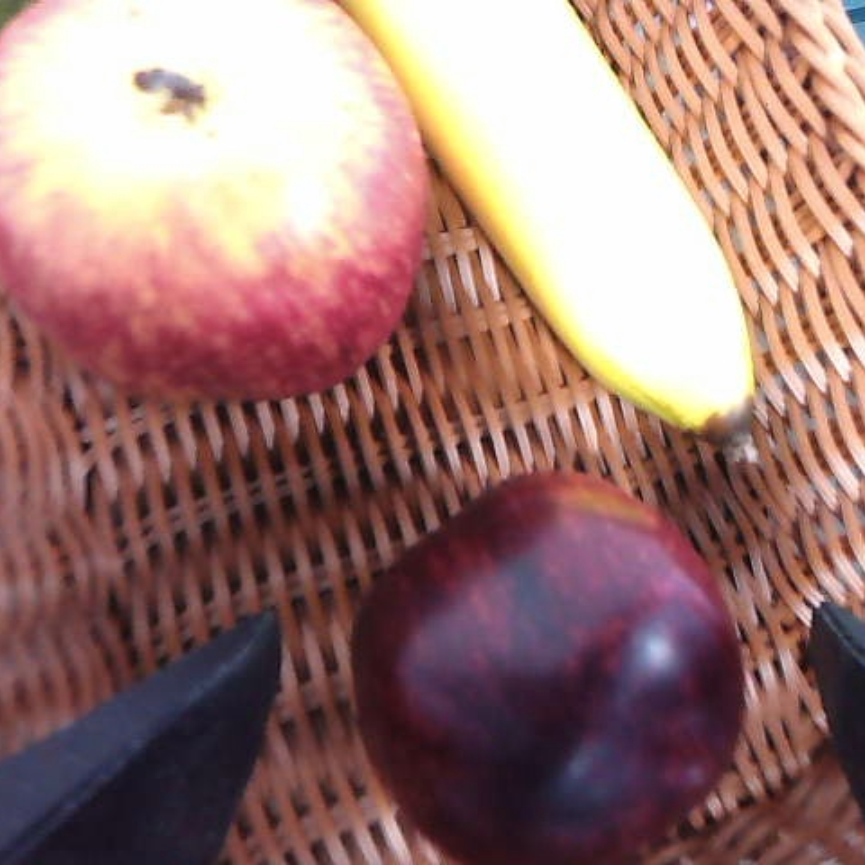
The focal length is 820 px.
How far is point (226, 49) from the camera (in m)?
0.117
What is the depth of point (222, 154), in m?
0.113
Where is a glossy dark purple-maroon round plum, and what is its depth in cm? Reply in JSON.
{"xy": [548, 669], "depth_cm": 10.6}
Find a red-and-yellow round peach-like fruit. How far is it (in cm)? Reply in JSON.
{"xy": [190, 190], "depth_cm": 11.2}
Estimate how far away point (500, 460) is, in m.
0.177
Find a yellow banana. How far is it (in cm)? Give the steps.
Pixel: (563, 217)
Edge pixels: (499, 251), (661, 149)
Size in pixels = sqrt((661 - 499)**2 + (251 - 149)**2) = 191 px
True size ~ 3.7 cm
Depth = focal length * true size / size in pixels = 820 * 3.7 / 191 = 15.9 cm
